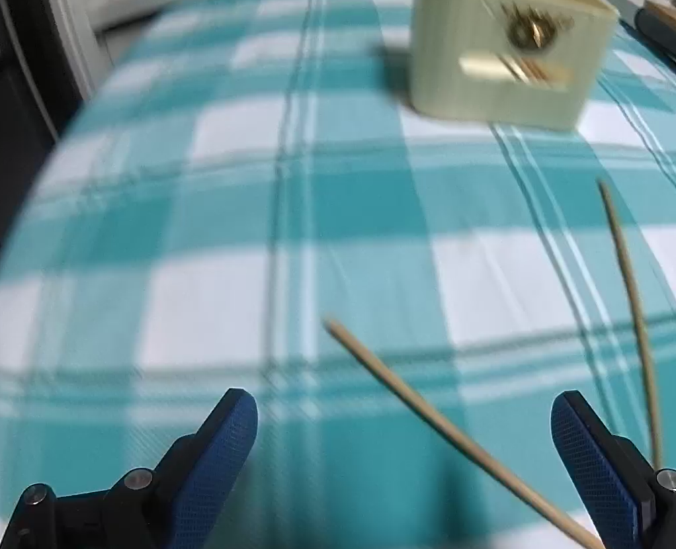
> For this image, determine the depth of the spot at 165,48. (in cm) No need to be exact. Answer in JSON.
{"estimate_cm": 46}
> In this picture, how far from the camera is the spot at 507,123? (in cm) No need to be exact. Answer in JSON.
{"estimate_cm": 31}
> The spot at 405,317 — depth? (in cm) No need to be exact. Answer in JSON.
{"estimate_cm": 21}
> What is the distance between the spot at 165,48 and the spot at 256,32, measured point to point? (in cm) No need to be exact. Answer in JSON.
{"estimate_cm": 13}
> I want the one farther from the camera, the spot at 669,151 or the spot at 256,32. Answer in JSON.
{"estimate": "spot at 256,32"}
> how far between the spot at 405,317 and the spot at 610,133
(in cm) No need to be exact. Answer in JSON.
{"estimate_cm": 29}
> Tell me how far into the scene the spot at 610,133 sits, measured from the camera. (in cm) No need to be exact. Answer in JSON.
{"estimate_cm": 31}
